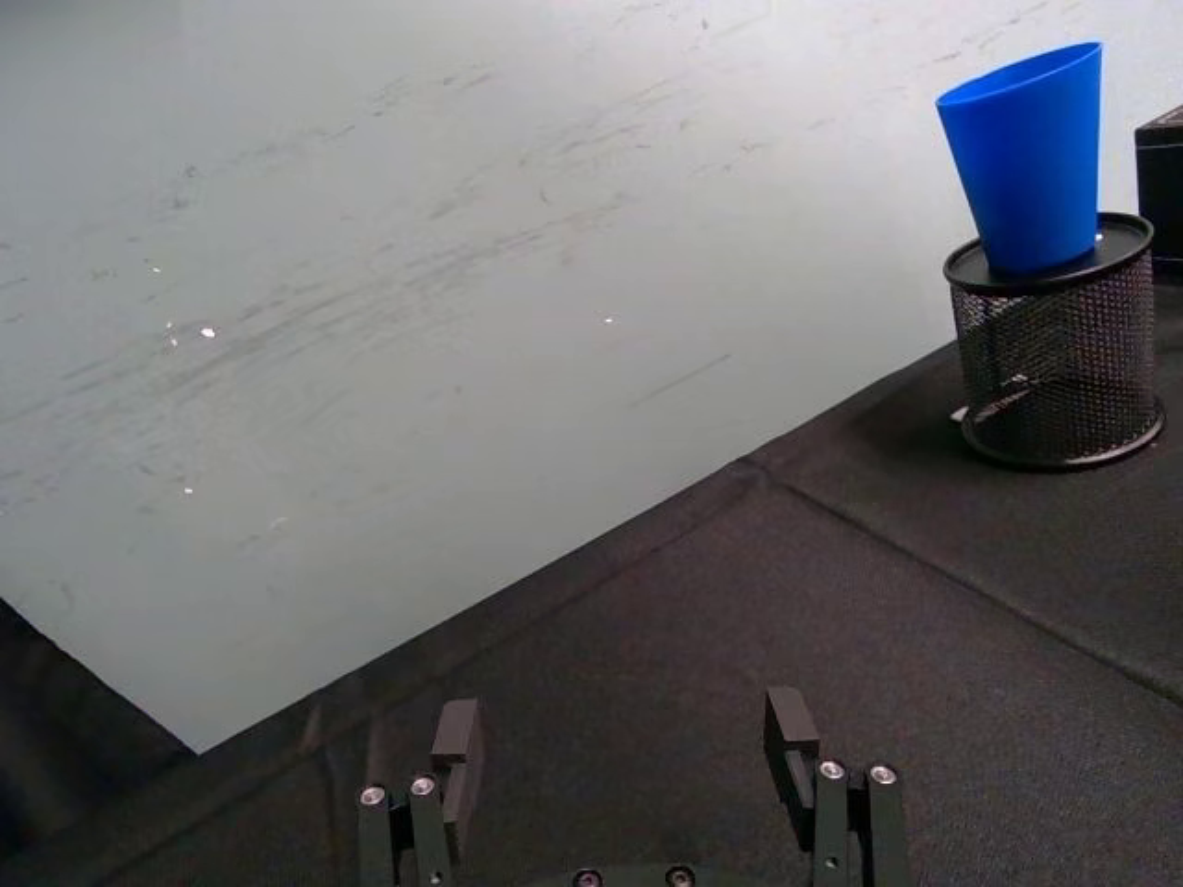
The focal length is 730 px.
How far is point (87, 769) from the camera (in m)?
0.606
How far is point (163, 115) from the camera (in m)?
0.545
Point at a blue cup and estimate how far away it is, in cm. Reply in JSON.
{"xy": [1030, 152], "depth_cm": 29.9}
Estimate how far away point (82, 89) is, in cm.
52.6
